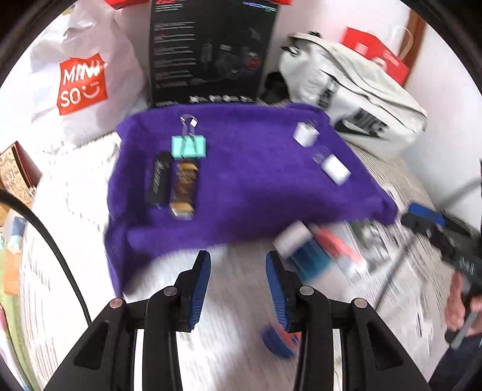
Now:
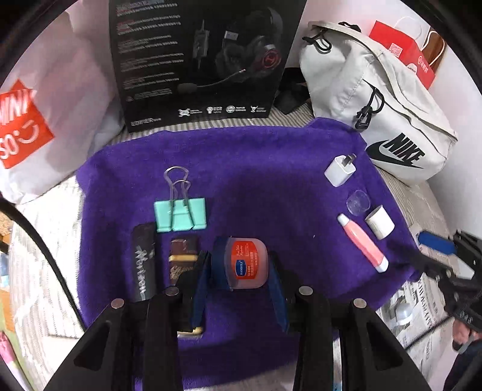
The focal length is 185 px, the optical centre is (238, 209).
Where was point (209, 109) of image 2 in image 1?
[212, 97]
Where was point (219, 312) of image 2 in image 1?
[209, 203]
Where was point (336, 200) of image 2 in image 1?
[303, 153]
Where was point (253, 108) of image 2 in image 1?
[243, 98]
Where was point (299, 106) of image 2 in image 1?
[282, 100]
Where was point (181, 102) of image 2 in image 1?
[192, 91]
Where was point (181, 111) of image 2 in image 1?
[192, 98]
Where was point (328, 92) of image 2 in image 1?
[299, 84]
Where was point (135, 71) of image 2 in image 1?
[163, 68]
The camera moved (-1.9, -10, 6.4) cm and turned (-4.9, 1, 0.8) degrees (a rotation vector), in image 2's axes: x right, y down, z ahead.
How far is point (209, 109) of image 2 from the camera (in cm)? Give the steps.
In image 1: (212, 97)
Lens distortion: too large to triangulate
Estimated depth ≈ 21.8 cm
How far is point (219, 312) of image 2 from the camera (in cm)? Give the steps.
In image 1: (209, 203)
Lens distortion: too large to triangulate
Estimated depth ≈ 12.6 cm
